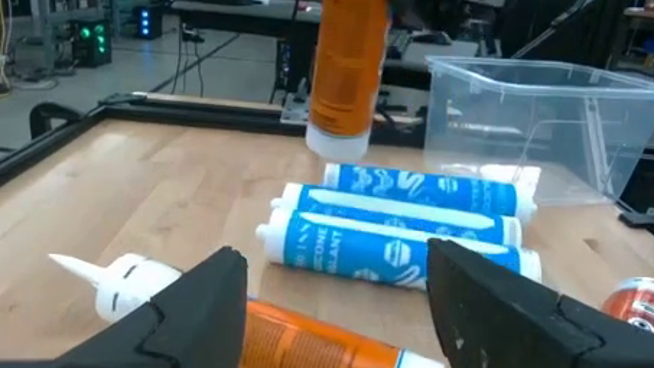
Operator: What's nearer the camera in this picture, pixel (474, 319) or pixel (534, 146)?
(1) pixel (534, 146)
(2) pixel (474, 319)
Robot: 2
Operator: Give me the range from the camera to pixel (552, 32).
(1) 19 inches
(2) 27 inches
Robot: 2
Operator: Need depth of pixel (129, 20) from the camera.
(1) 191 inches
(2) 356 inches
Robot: 1
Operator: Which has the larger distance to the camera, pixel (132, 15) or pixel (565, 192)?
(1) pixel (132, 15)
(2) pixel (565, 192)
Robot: 1
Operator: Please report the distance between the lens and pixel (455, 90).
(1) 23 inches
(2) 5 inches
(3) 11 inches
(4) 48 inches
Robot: 1
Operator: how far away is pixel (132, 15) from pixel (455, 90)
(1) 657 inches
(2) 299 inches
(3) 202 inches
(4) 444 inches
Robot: 3
